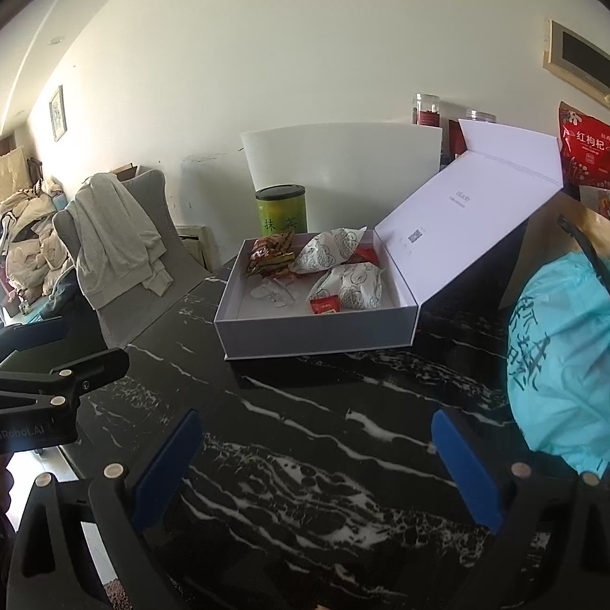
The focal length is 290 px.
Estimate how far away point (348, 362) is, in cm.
31.7
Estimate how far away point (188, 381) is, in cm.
30.5
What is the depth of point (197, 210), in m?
0.940
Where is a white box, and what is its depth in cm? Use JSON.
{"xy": [507, 172], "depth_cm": 26.3}
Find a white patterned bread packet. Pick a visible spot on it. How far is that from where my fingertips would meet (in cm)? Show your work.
Where the fingertips would meet: pixel (318, 404), depth: about 12.9 cm
White patterned bread packet: pixel (328, 248), depth: about 38.9 cm
Ahead = object depth - fingertip depth = 38.9 - 12.9 = 26.0 cm
Right of the fingertips: about 1.5 cm
Down from the fingertips: about -14.2 cm
Total distance = sqrt(ahead^2 + right^2 + down^2) = sqrt(26.0^2 + 1.5^2 + (-14.2)^2) = 29.7 cm
